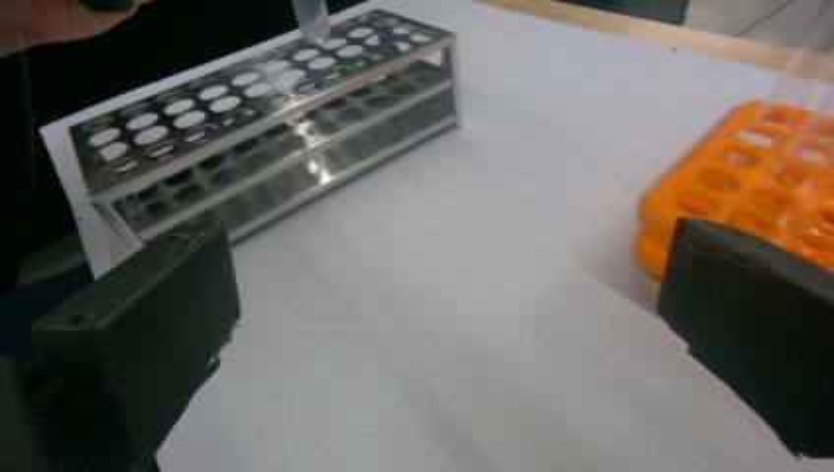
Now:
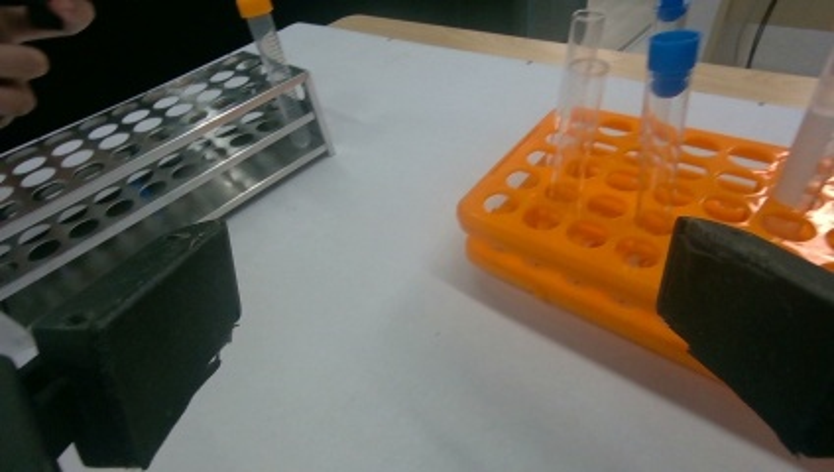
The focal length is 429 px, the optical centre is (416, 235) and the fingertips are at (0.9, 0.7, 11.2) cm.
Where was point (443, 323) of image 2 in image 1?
[600, 323]
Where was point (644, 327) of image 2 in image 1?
out of view
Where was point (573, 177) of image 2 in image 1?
[784, 185]
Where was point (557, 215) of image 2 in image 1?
[771, 224]
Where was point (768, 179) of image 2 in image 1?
out of view
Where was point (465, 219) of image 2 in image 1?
[646, 211]
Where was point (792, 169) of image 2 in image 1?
out of view
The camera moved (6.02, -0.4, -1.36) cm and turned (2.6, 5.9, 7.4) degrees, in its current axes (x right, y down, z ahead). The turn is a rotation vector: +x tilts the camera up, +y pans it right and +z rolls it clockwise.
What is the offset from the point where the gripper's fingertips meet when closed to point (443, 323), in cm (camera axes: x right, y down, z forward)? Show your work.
In image 1: (600, 323)
Lens distortion: small
Corrected for the turn = (600, 323) rotated by (-2.6, -5.9, -7.4) degrees = (562, 319)
Parallax in x = 562 - 443 = 119 px
Pixels from centre = 562 - 416 = 146 px
Depth = (focal length * move right - pixels from centre * move ahead) / parallax = (429 * 6.02 - 146 * (-1.36)) / 119 = (2582.58 - (-198.56)) / 119 = 2781.14 / 119 = 23.4 cm
Right of the camera = (x - centre x) * depth / focal length = (443 - 416) * 23.4 / 429 = 1.5 cm
Down from the camera = (y - centre y) * depth / focal length = (323 - 235) * 23.4 / 429 = 4.8 cm
From the fingertips = (right, down, depth) - fingertips = (1.5, 4.8, 23.4) - (0.9, 0.7, 11.2) = (0.6, 4.1, 12.2) cm
Between the fingers? no
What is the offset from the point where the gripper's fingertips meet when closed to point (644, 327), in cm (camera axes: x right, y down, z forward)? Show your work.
In image 1: out of view, so can't triangulate
Depth by eye ~ 18.3 cm
Right of the camera = (x - centre x) * depth / focal length = (644 - 416) * 18.3 / 429 = 9.7 cm
Down from the camera = (y - centre y) * depth / focal length = (327 - 235) * 18.3 / 429 = 3.9 cm
From the fingertips = (right, down, depth) - fingertips = (9.7, 3.9, 18.3) - (0.9, 0.7, 11.2) = (8.8, 3.2, 7.1) cm
Between the fingers? no
